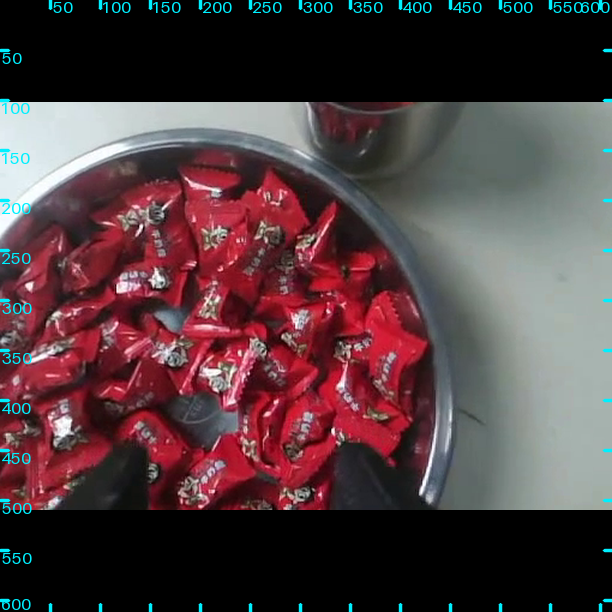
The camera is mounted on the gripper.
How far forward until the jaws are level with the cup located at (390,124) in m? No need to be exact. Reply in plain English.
For the fingertips to be even with the cup located at (390,124), the arm must advance 0.13 m.
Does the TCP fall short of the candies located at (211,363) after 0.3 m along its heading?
No.
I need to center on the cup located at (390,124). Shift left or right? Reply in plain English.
With respect to the fingers, the cup located at (390,124) is located on the right.
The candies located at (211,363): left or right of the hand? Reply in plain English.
Compared with the jaws, the candies located at (211,363) is off to the left.
